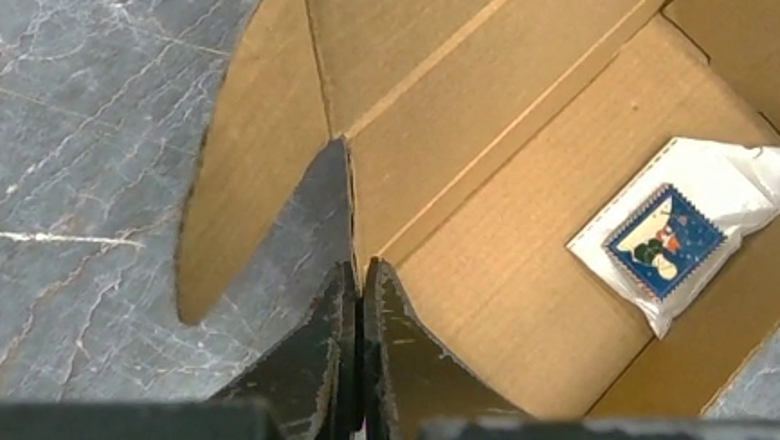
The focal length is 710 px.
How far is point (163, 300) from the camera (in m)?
0.248
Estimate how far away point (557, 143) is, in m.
0.275
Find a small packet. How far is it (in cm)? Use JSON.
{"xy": [671, 229], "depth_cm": 26.5}
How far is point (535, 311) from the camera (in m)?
0.261
